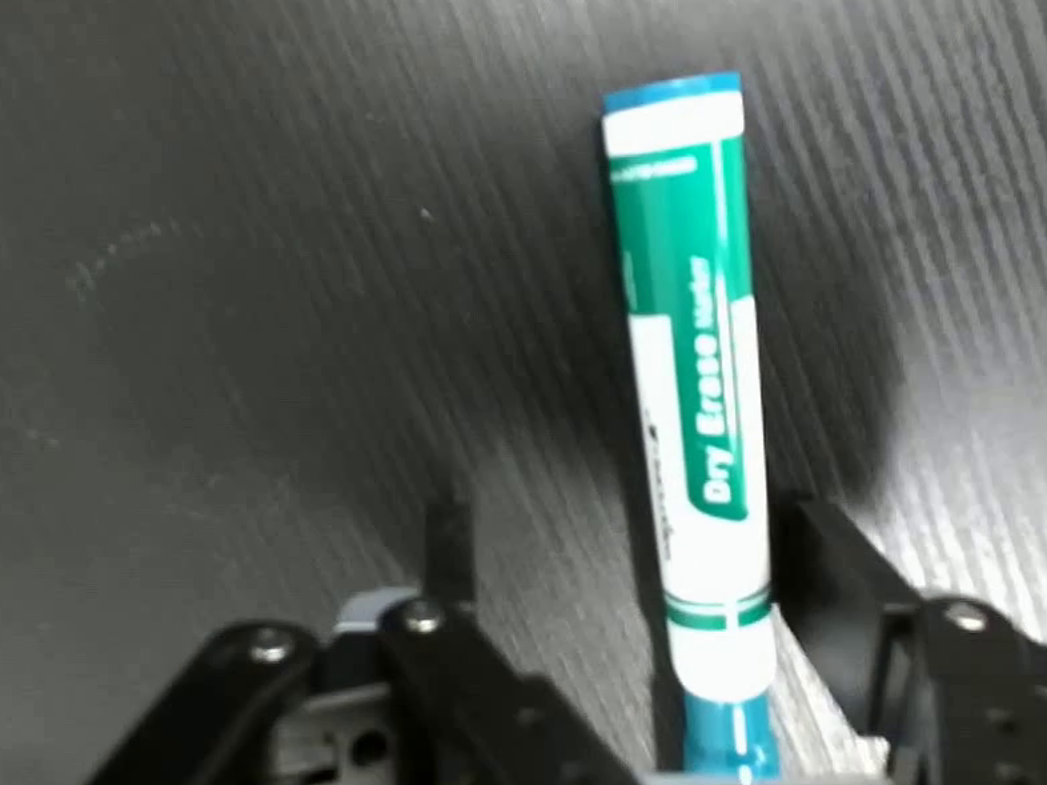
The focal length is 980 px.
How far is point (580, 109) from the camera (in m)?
0.153
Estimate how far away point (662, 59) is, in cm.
15.0
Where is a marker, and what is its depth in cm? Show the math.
Pixel: (699, 412)
Endpoints: (642, 434), (761, 425)
Apparent size = sqrt((761 - 642)**2 + (434 - 425)**2) = 119 px
Actual size ~ 1.8 cm
Distance from the camera = focal length * actual size / apparent size = 980 * 1.8 / 119 = 14.8 cm
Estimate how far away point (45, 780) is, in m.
0.195
